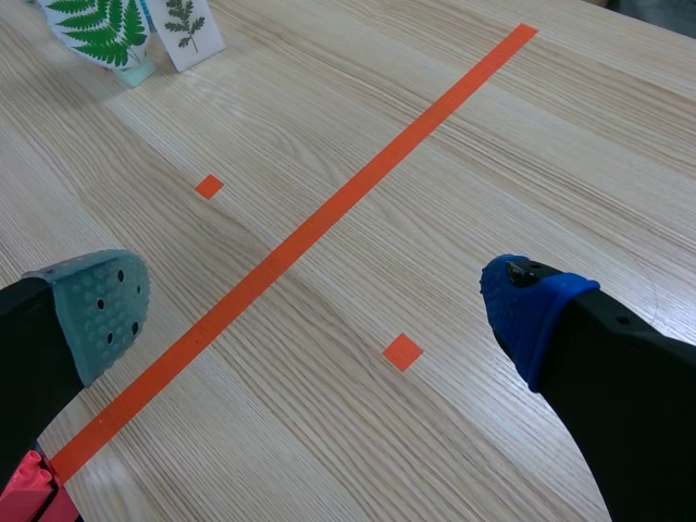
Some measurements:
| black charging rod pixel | No black charging rod in view. |
